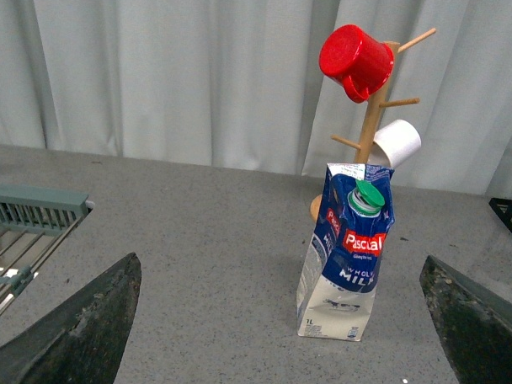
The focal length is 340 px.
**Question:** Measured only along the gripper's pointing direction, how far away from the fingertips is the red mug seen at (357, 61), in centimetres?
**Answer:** 35.4 centimetres in the pointing direction.

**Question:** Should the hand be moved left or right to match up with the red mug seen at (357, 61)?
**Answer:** The red mug seen at (357, 61)? right.

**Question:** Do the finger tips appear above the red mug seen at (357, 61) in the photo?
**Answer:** No.

